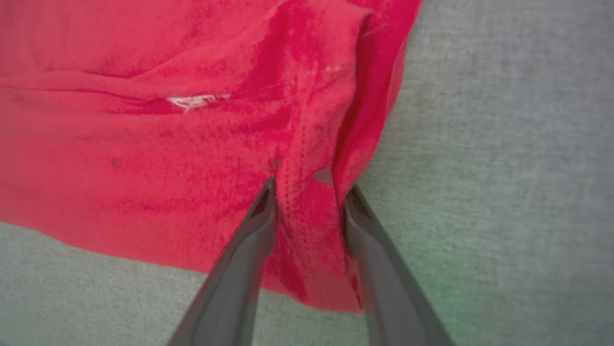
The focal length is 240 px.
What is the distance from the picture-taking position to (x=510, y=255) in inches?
3.38

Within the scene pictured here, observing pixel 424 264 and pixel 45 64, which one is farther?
pixel 45 64

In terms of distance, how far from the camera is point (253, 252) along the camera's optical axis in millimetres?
73

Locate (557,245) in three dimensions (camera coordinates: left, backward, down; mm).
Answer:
(-91, -83, 26)

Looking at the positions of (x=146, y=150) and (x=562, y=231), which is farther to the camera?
(x=146, y=150)

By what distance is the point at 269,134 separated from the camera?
9.8cm

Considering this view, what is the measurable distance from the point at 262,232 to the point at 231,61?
0.222 ft

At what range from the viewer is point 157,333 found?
11.9 centimetres

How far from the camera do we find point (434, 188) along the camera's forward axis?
0.088 meters

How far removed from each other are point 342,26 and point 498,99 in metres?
0.060

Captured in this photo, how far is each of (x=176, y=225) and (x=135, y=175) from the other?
0.100 ft

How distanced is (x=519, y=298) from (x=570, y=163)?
0.053m

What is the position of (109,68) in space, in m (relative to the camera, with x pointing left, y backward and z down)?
(0.094, -0.110, -0.050)

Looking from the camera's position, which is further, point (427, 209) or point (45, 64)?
point (45, 64)

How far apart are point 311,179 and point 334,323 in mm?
64

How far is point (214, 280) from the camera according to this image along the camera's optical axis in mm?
65

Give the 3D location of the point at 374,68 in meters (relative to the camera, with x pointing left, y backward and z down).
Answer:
(-0.025, -0.088, -0.039)

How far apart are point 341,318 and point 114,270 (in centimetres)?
11.7

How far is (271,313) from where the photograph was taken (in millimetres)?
107

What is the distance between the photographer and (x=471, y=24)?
0.267 feet

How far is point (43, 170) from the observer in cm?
12.2
